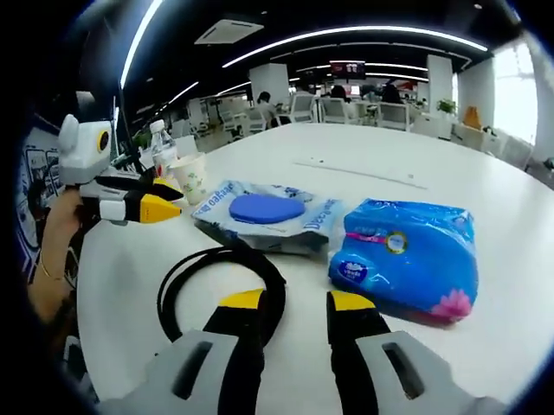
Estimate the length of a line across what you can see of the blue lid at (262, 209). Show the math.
Real span ≈ 10.4 cm
Opposite edges: (228, 209), (305, 209)
Apparent span = 305 - 228 = 77 px
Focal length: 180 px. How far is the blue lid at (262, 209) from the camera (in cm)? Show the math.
Depth = focal length × real span / apparent span = 180 × 10.4 / 77 = 24.3 cm
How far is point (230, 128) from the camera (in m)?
4.015
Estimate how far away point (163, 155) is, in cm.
27.7
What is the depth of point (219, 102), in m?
4.139
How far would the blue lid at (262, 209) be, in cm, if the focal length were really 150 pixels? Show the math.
Depth = focal length × real span / apparent span = 150 × 10.4 / 77 = 20.3 cm
